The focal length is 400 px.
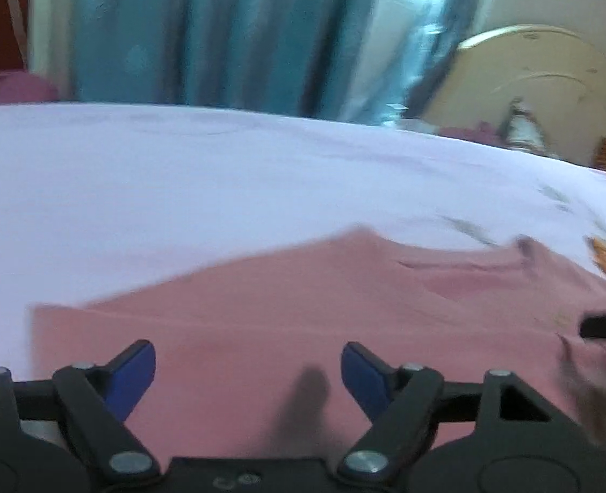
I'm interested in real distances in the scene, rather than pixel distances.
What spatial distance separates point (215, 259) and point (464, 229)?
213mm

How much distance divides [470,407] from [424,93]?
1.38 metres

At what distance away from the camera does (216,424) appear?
13.7 cm

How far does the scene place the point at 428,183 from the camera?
0.36 m

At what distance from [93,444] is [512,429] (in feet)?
0.27

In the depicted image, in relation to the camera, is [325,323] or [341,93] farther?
[341,93]

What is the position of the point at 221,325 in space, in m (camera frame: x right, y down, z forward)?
(-0.036, 0.035, 0.174)

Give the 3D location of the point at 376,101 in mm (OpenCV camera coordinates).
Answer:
(272, -510, 1343)

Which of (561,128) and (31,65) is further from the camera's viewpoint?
(561,128)

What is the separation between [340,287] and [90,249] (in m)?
0.14

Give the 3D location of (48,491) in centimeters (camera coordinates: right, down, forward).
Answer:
(-3.8, 3.8, 4.4)

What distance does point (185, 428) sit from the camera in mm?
131

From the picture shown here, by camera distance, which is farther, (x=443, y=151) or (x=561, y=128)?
(x=561, y=128)

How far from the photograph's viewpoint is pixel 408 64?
1271 millimetres

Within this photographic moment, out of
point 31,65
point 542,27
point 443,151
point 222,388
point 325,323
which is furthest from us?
point 542,27

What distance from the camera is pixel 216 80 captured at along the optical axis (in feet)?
3.76

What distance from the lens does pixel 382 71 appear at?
133.4 cm

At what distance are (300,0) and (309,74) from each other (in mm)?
243

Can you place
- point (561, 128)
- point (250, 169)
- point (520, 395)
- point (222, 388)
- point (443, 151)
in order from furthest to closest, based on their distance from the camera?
point (561, 128)
point (443, 151)
point (250, 169)
point (222, 388)
point (520, 395)

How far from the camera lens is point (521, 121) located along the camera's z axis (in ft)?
4.80

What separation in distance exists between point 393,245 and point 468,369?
0.10 metres

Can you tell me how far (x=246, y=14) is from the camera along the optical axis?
102.7cm

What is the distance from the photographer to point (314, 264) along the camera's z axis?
0.23 m
